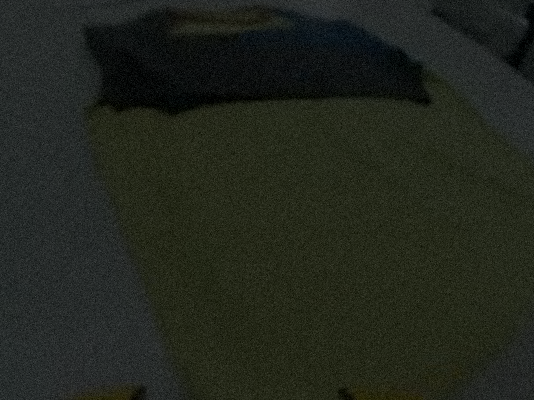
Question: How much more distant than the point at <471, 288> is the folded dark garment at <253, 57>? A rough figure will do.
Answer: 130 millimeters.

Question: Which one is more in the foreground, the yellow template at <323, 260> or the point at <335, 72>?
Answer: The yellow template at <323, 260>.

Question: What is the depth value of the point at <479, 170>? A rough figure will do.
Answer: 265 millimeters.

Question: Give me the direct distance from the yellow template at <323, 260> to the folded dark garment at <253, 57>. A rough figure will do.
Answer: 208 millimeters.

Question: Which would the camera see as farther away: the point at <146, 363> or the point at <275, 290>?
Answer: The point at <275, 290>.

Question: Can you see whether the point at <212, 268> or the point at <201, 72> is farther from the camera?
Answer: The point at <201, 72>.

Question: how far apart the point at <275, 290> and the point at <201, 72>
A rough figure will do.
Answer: 186 millimeters.

